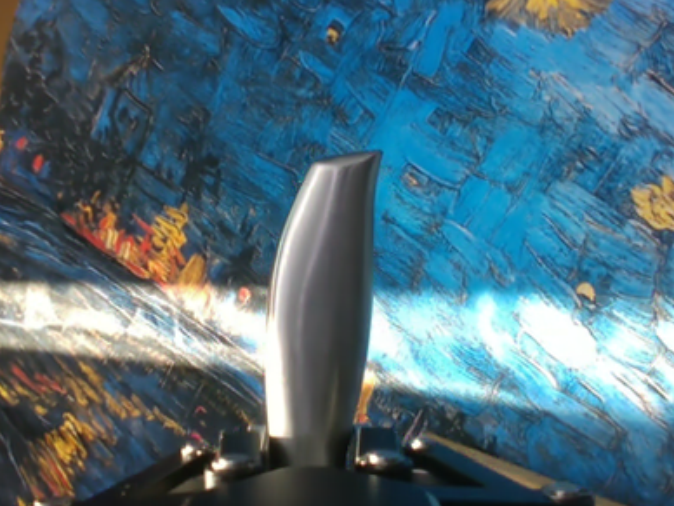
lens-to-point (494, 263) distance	374 millimetres.
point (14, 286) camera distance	560 millimetres.
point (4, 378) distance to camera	570 millimetres.
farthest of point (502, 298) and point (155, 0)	Point (155, 0).
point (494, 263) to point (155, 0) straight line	267 millimetres.
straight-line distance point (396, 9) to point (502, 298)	154 millimetres.
